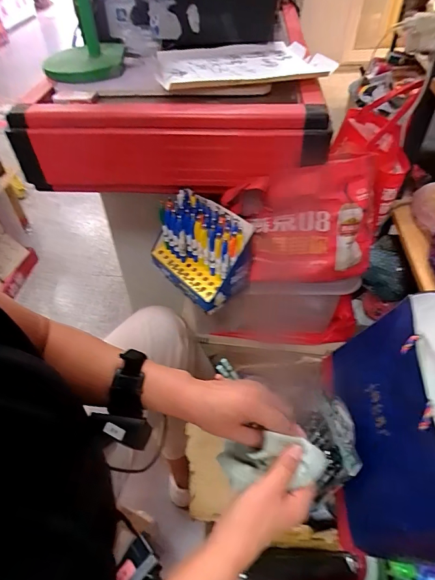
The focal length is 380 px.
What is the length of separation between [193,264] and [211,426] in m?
0.34

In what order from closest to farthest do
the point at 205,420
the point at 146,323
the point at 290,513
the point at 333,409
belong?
1. the point at 290,513
2. the point at 205,420
3. the point at 333,409
4. the point at 146,323

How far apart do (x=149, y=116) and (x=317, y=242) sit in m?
0.34

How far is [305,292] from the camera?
731 millimetres

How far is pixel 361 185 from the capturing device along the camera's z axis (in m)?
0.64

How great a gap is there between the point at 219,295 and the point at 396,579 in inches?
20.14

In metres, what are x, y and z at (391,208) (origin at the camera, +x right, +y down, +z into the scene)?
(0.398, -0.185, 0.861)

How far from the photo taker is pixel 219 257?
623mm

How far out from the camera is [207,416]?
41.7 cm

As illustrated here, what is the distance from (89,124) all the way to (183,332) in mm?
391

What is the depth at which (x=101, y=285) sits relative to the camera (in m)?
1.37

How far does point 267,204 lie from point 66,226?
3.815 ft

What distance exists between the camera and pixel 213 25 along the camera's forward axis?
74.6 cm

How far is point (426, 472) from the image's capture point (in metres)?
0.41

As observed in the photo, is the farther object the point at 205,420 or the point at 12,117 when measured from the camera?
the point at 12,117

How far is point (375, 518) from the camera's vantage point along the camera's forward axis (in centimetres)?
43.3

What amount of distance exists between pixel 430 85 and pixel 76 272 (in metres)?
1.20

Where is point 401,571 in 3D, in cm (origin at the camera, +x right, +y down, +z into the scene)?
(28.3, 43.4, 58.0)

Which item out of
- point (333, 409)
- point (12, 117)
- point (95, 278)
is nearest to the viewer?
point (333, 409)

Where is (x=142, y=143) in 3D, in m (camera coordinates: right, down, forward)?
(-0.121, -0.237, 0.608)

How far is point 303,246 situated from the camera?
0.66 m

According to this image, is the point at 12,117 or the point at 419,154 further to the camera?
the point at 419,154

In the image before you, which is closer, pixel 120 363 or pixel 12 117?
pixel 120 363
